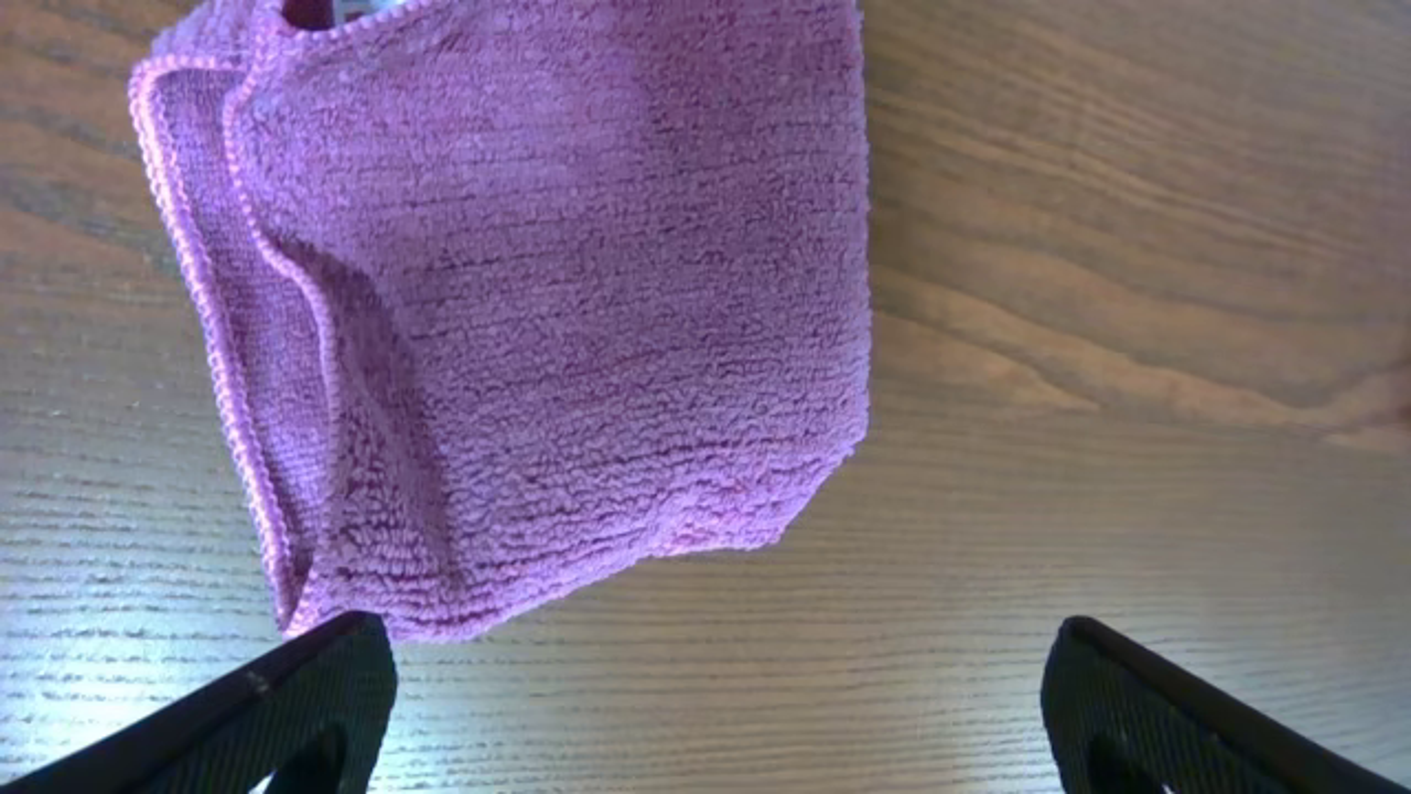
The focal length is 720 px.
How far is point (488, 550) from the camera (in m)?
0.137
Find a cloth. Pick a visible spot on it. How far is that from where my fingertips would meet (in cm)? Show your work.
Where the fingertips would meet: at (702, 652), depth ≈ 9.5 cm
Cloth: at (552, 309), depth ≈ 15.5 cm
Forward = object depth - fingertip depth = 15.5 - 9.5 = 6.0 cm
Right of the fingertips ≈ -3.3 cm
Down from the fingertips ≈ -5.3 cm
Distance = √(forward² + right² + down²) = √(6.0² + (-3.3)² + (-5.3)²) = 8.7 cm
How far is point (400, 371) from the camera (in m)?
0.142
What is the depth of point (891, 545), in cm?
23.0
